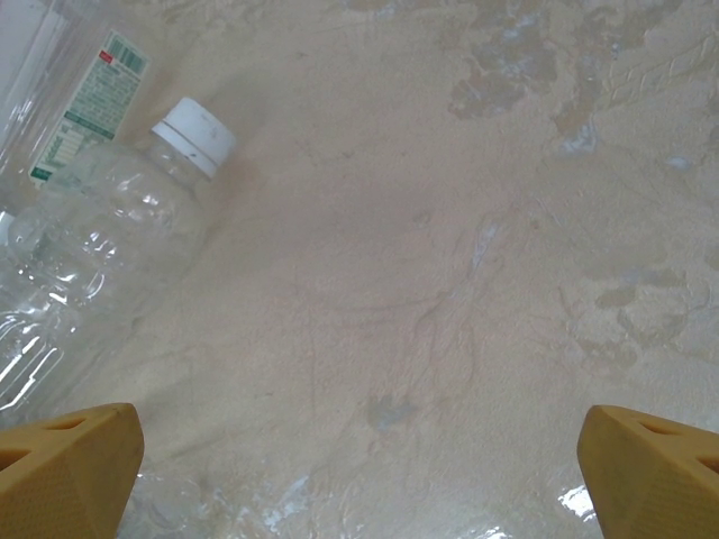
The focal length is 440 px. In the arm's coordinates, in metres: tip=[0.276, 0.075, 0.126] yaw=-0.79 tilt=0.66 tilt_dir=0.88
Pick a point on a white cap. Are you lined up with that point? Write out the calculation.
White cap: at (191, 129)
Spot straight below the gripper: (380, 385)
Offset right in the picture: about -0.076 m
Offset up in the picture: about 0.105 m
Picture right, in the arm's axes = (cos(yaw), sin(yaw)) = (cos(-0.79), sin(-0.79)) = (0.704, -0.710)
Picture up, in the arm's axes = (-sin(yaw), cos(yaw)) = (0.710, 0.704)
Move = offset right * picture right + offset up * picture up = -0.076 * (0.704, -0.710) + 0.105 * (0.710, 0.704) = (0.021, 0.128) m
Goal = tip + move = (0.276, 0.075) + (0.021, 0.128) = (0.297, 0.203) m
Distance to move = sqrt(0.021^2 + 0.128^2) = 0.130 m
Lined up (within 0.02 m)? 0.130 >= 0.02, so no
